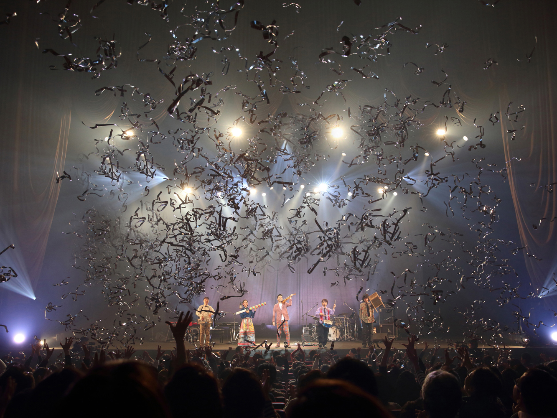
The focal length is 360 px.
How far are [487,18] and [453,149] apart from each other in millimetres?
6416

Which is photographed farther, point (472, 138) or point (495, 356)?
point (472, 138)

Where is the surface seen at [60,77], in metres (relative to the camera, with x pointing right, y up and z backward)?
(-4.31, 2.60, -7.18)

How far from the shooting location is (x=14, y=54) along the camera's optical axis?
6499 mm

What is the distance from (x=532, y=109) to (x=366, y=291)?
956 centimetres

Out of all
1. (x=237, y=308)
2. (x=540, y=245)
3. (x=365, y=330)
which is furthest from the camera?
(x=237, y=308)

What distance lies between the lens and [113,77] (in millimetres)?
7433

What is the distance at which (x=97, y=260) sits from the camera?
1290 centimetres

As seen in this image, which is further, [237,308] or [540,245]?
[237,308]

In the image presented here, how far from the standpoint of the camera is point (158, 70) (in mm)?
7041

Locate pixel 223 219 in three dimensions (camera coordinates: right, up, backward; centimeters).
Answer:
(-196, -38, -1276)

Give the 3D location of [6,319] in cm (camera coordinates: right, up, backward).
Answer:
(-776, -317, -1039)

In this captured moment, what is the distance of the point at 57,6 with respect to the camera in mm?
5581

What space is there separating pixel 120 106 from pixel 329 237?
5854 mm

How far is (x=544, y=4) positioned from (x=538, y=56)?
108 cm

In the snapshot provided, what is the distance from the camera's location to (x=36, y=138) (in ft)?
27.5

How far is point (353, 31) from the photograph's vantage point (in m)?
6.14

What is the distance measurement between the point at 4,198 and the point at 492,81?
1112cm

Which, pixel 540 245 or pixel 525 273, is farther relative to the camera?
pixel 525 273

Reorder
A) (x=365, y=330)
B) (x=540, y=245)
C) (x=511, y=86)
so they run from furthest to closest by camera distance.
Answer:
1. (x=365, y=330)
2. (x=540, y=245)
3. (x=511, y=86)

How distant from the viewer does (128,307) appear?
13.6 meters

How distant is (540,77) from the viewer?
22.1 ft

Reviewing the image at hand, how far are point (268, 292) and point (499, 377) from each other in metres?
13.2
